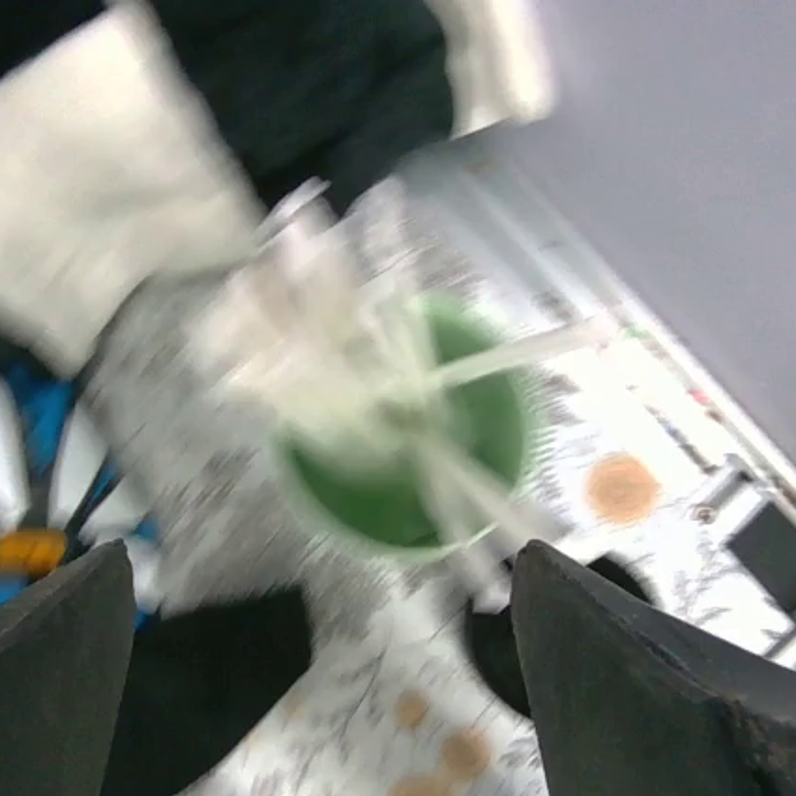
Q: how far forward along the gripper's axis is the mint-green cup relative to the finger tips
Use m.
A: approximately 0.122m
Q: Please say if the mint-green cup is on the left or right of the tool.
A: right
